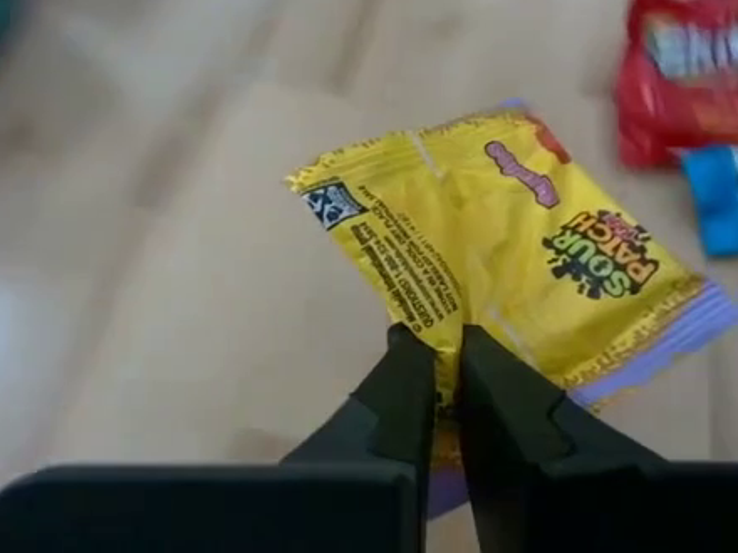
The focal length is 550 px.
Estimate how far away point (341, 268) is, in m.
0.175
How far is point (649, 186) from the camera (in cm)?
18.1
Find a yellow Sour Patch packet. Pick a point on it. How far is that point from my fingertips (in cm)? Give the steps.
Where the fingertips would meet: at (441, 351), depth ≈ 11.0 cm
Yellow Sour Patch packet: at (488, 240), depth ≈ 11.7 cm
Forward = object depth - fingertip depth = 11.7 - 11.0 = 0.7 cm
Right of the fingertips ≈ 1.1 cm
Down from the fingertips ≈ -2.3 cm
Straight-line distance = sqrt(forward^2 + right^2 + down^2) = sqrt(0.7^2 + 1.1^2 + (-2.3)^2) = 2.6 cm
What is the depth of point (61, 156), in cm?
20.5
